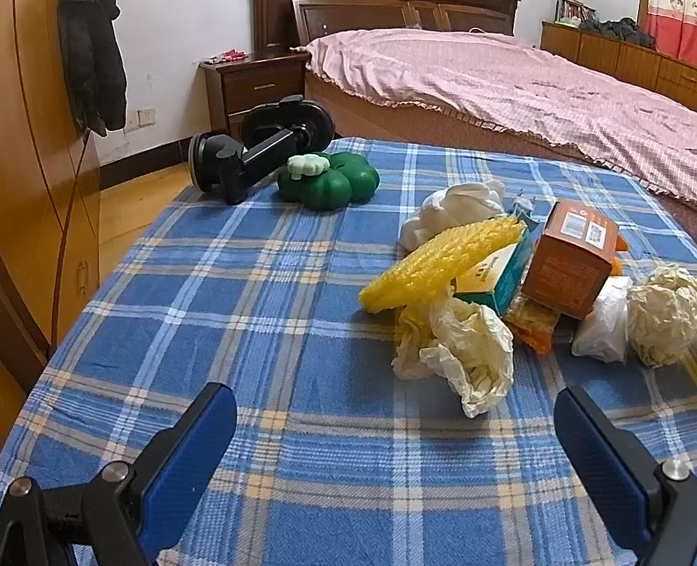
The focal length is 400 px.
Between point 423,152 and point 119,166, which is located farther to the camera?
point 119,166

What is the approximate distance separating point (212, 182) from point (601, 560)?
16.61 inches

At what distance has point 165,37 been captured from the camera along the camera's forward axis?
1.503 m

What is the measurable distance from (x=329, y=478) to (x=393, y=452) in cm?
3.3

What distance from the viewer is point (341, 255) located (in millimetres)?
297

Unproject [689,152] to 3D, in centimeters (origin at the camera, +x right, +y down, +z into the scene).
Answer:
(89.8, -35.2, 72.4)

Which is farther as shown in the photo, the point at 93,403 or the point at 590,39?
the point at 590,39

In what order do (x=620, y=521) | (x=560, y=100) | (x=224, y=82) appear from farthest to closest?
1. (x=224, y=82)
2. (x=560, y=100)
3. (x=620, y=521)

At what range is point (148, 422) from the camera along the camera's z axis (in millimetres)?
187

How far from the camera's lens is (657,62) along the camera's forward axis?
1958mm

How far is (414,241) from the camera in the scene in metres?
0.281

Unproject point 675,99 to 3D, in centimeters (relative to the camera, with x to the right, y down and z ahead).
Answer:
(237.7, -137.9, 195.5)

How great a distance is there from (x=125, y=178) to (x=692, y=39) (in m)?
3.949

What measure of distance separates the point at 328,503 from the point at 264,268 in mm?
178

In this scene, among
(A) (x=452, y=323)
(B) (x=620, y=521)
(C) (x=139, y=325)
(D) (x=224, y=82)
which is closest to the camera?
(B) (x=620, y=521)

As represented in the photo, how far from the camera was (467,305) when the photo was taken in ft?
0.646

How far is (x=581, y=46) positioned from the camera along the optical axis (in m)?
2.464

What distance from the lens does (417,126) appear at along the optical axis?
1.189 meters

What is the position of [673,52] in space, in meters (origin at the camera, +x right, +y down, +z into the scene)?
(2.441, -1.807, 1.887)

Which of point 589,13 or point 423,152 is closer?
point 423,152

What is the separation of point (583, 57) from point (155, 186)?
10.794 feet

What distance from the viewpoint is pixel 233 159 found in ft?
1.106

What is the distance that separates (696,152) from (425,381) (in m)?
1.087
